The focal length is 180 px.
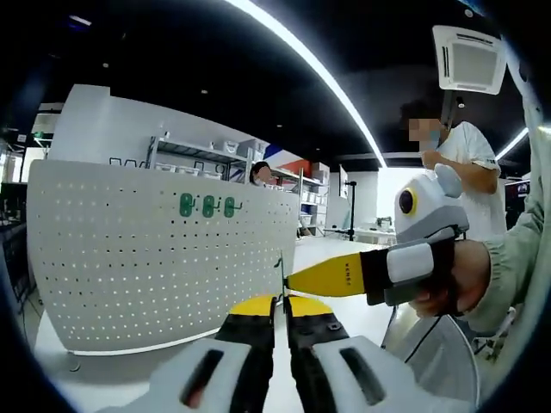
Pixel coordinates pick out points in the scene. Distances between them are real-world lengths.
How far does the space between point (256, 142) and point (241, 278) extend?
117.57 inches

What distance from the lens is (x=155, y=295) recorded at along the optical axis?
0.26 m

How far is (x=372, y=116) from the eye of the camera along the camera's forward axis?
2.80 m

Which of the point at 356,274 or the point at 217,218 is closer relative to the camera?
the point at 356,274

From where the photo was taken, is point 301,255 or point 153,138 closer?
point 301,255

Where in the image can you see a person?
(464,163)

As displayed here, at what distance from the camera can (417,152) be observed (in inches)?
149.12

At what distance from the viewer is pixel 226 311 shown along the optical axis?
39.5cm

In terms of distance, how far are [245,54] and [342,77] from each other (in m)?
1.34

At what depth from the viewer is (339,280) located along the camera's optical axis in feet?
0.31

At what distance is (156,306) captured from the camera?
10.19 inches

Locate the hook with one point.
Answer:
[279,262]

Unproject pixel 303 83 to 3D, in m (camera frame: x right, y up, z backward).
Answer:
(0.364, 1.830, -2.147)

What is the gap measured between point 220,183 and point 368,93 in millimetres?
2935

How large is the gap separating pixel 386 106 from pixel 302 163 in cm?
305.0

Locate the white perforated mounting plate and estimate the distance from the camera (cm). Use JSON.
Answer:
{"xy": [155, 267], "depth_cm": 26.6}

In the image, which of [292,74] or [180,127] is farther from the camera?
[180,127]

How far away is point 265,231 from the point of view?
48.5cm

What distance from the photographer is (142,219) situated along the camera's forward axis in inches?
9.76

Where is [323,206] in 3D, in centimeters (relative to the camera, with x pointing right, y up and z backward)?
(120.1, 8.5, -477.0)
